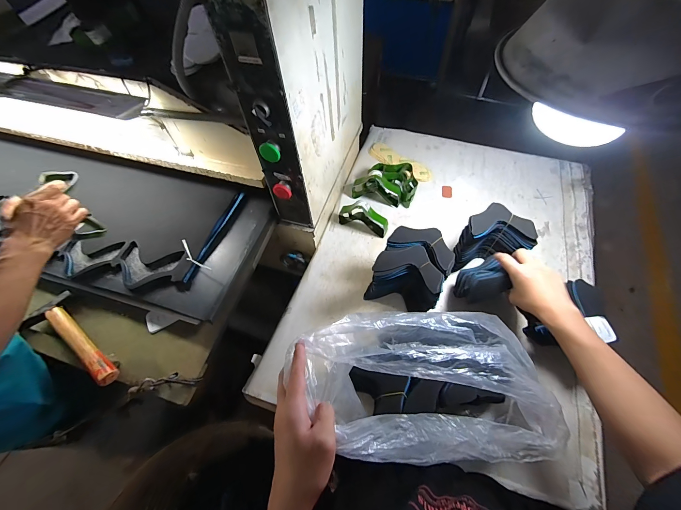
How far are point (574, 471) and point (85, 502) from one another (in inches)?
71.59

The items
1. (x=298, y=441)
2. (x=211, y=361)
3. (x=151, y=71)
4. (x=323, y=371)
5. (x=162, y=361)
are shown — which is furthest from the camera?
(x=211, y=361)

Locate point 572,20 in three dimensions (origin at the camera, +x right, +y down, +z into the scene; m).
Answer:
(0.253, -0.256, 0.312)

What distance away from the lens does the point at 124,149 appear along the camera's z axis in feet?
2.444

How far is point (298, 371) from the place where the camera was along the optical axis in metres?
0.344

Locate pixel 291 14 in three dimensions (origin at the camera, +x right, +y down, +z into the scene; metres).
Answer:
(-0.071, -0.346, 0.412)

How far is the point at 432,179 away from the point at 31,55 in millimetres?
1066

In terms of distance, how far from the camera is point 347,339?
0.444 meters

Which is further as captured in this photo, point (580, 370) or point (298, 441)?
point (580, 370)

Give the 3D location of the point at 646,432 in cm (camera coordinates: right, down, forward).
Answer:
(37.4, 21.7, 34.9)

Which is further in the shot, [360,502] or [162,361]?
[162,361]

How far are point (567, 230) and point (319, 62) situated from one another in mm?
817

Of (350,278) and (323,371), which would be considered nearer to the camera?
(323,371)

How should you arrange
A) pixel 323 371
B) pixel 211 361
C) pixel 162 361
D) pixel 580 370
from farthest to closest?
pixel 211 361
pixel 162 361
pixel 580 370
pixel 323 371

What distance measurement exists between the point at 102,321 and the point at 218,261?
0.963ft

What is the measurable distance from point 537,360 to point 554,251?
322mm

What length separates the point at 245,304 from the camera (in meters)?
1.187

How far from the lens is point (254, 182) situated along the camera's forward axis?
66.7cm

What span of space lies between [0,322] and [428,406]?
675 millimetres

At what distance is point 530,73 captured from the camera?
342 millimetres

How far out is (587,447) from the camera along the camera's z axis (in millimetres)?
568

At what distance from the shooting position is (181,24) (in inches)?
17.92

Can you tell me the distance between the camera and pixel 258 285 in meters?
1.155
